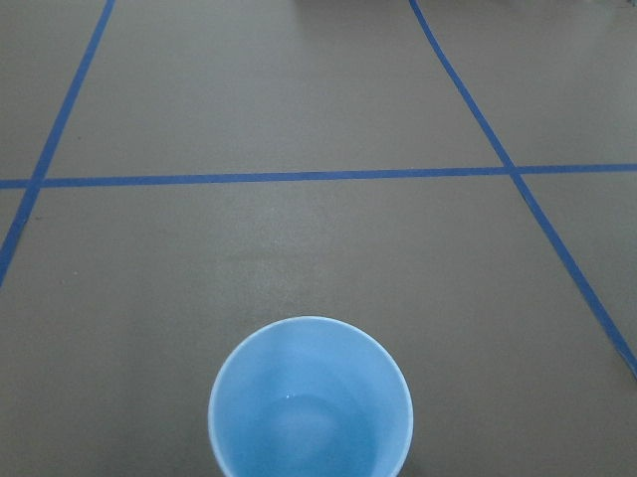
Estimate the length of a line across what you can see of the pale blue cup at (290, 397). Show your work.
Physical size ≈ 8.3 cm
Edge pixels: (211, 397), (409, 397)
Apparent size = 409 - 211 = 198 px
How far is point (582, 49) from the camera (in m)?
0.595
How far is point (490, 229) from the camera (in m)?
0.353
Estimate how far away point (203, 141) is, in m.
0.404
